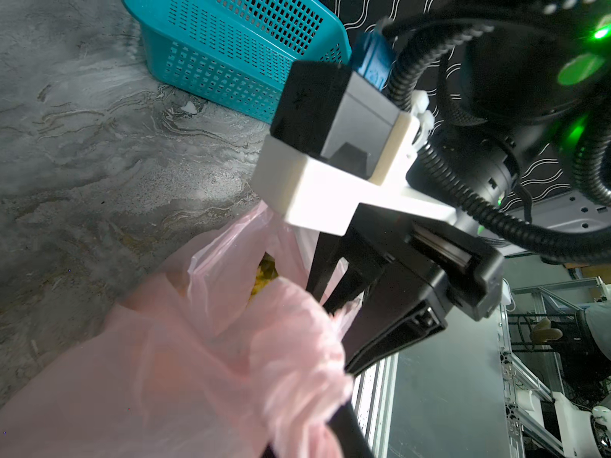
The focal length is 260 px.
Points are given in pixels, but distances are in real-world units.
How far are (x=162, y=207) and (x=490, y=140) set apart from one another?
12.81 inches

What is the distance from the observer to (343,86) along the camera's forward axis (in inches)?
2.82

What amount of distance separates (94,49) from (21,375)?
1.080 ft

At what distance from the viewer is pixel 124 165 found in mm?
300

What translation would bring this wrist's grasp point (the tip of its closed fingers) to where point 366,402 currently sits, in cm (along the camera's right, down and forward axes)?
(8.9, 20.2, 30.2)

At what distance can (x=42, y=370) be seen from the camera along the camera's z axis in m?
0.22

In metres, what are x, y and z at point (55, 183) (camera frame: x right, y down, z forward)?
(-0.242, -0.042, 0.262)

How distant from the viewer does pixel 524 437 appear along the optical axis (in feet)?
2.13

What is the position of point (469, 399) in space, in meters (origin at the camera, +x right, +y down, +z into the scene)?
(0.364, 0.351, 0.561)

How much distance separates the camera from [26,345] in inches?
8.85

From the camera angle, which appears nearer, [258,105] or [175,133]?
[175,133]

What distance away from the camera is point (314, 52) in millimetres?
540

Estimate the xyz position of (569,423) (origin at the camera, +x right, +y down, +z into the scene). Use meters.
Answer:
(0.741, 0.509, 0.699)

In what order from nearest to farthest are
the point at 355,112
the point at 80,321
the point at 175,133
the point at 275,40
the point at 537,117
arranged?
1. the point at 355,112
2. the point at 537,117
3. the point at 80,321
4. the point at 175,133
5. the point at 275,40

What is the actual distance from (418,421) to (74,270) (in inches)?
21.13

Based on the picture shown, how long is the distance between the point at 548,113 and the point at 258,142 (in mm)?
372

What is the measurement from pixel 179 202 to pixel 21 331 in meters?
0.17

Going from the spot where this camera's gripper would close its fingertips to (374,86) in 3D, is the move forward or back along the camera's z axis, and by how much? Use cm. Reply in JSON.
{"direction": "back", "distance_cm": 2.0}

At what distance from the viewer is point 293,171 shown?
79mm

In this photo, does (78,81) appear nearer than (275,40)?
Yes

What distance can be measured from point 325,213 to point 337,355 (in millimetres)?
45

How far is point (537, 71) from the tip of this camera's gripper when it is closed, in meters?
0.15

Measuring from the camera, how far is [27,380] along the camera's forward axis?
22.1 centimetres

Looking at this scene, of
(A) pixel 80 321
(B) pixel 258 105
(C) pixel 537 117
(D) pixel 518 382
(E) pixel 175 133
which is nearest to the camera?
(C) pixel 537 117

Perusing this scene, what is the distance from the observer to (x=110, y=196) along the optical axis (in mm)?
285

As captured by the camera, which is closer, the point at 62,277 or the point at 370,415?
the point at 62,277

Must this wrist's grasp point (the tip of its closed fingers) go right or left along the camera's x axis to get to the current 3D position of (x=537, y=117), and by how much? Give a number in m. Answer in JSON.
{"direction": "right", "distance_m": 0.111}
